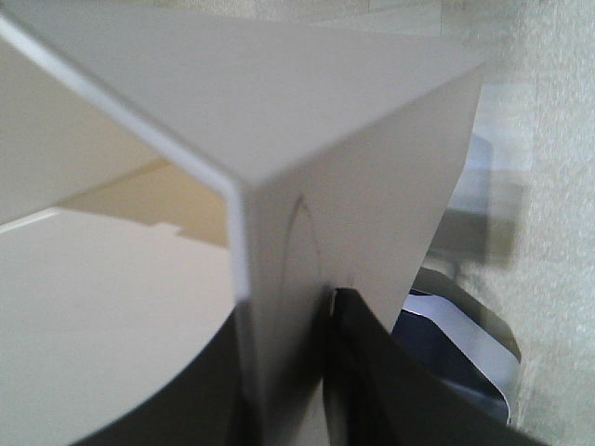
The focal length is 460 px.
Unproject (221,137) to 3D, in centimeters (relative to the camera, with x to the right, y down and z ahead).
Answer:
(-1.7, -1.5, 10.1)

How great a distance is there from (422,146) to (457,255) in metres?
0.665

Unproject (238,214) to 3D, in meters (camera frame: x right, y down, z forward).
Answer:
(-0.011, 0.001, 0.083)

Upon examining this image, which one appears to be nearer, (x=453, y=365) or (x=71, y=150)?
(x=71, y=150)

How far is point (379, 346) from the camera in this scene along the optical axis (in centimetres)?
8.8

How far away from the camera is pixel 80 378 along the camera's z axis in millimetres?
256

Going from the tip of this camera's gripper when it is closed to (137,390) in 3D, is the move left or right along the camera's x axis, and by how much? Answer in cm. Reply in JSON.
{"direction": "left", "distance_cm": 8.7}

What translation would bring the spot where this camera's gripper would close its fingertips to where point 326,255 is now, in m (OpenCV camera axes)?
(0.007, -0.017, 0.001)

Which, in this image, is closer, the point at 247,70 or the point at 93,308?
the point at 247,70

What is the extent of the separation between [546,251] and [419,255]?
529 millimetres

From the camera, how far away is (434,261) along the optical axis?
846mm

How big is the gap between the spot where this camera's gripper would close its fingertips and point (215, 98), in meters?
0.063

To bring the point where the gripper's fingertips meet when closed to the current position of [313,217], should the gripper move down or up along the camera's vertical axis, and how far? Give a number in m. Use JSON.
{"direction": "up", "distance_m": 0.027}

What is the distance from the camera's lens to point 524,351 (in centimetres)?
77.0

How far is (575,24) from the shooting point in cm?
65.9

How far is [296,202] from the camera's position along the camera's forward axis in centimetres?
10.1

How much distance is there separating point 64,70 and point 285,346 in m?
0.080

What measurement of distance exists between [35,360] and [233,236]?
240 millimetres

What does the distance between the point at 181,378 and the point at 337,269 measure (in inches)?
2.34

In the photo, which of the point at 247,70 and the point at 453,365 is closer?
the point at 247,70

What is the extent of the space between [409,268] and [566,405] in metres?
0.673

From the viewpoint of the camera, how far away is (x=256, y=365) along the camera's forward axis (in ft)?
0.274

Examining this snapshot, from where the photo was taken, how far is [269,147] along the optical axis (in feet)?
0.334

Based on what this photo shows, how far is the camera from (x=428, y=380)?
0.277 feet

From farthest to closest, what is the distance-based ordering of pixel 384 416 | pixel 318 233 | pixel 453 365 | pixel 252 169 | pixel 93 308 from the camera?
pixel 453 365, pixel 93 308, pixel 318 233, pixel 252 169, pixel 384 416

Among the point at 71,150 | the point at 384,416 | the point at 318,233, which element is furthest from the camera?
the point at 71,150

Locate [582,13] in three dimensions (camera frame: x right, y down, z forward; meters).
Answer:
(0.396, -0.271, 0.649)
